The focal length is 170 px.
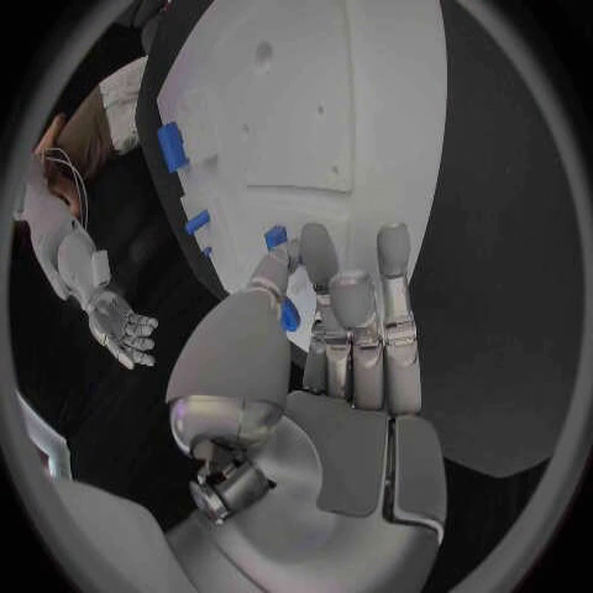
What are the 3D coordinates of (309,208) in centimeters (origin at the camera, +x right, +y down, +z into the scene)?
(0.7, -5.3, 11.7)

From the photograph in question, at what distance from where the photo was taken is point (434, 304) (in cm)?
10.8

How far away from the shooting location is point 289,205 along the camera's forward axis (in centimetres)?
12.6

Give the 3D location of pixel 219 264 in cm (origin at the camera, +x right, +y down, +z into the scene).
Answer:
(-16.4, -5.2, 31.2)

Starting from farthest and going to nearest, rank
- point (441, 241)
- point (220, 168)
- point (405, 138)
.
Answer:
1. point (220, 168)
2. point (441, 241)
3. point (405, 138)

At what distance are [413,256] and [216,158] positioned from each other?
204 mm

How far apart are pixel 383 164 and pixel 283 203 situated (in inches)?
3.21

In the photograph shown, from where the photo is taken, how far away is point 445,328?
4.37 inches

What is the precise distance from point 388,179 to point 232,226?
0.190 meters

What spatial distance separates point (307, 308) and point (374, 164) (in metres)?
0.145

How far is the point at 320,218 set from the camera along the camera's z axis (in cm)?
11.3

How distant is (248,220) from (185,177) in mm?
172

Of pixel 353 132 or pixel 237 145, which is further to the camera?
pixel 237 145

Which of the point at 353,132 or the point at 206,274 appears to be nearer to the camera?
the point at 353,132

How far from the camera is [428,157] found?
5.9 cm

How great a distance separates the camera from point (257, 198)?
0.148m

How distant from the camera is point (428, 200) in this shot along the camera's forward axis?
70 mm

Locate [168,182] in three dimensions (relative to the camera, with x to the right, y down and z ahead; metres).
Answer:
(-0.339, -0.237, 0.312)

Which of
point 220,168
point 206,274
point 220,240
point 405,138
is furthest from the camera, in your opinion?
point 206,274

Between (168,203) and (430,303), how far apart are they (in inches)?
24.87

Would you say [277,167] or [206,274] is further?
[206,274]

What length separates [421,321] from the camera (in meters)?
0.124

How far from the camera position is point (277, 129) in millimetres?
91
